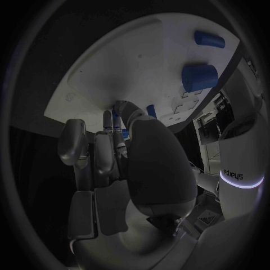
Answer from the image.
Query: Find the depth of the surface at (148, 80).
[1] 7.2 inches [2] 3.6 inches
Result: [2]
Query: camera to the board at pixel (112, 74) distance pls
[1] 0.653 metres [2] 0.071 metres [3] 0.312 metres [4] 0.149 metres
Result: [2]
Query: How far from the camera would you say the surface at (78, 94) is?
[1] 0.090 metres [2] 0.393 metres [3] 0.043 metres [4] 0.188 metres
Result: [1]
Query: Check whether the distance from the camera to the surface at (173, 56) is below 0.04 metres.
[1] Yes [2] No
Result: [2]
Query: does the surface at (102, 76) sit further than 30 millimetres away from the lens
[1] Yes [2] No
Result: [1]
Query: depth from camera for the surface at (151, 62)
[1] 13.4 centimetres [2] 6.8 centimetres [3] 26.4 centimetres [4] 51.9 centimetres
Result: [2]
